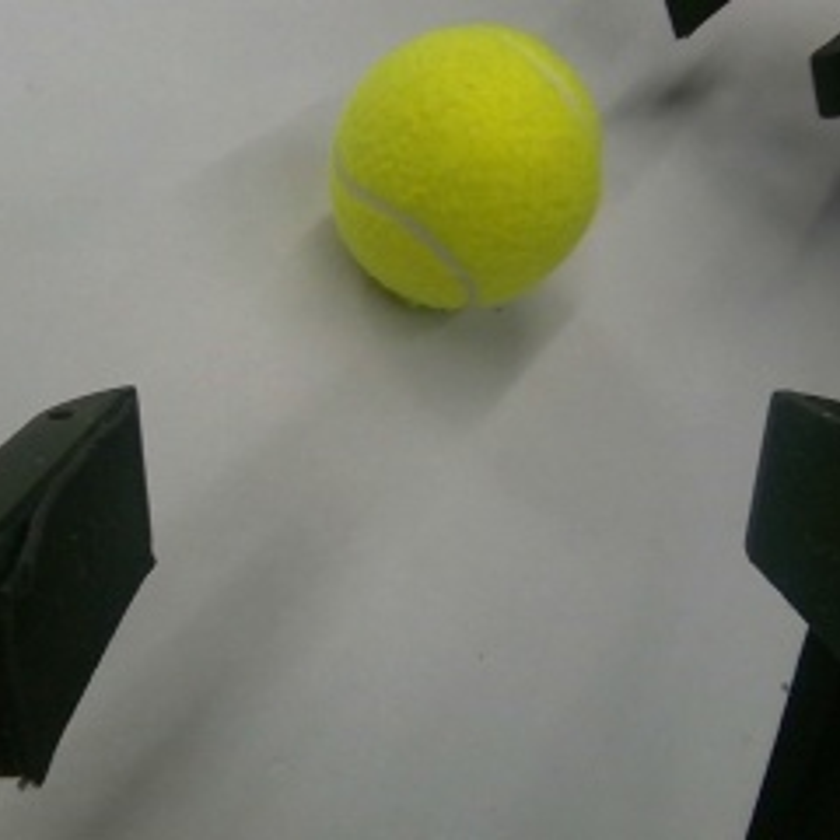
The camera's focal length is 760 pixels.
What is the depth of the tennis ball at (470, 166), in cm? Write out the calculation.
Physical size ≈ 6.0 cm
Opposite edges: (334, 166), (600, 166)
Apparent size = 600 − 334 = 266 px
Depth = focal length × physical size / apparent size = 760 × 6.0 / 266 = 17.1 cm
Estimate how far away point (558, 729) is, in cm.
16.3
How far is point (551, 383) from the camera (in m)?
0.21
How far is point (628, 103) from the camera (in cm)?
29.0
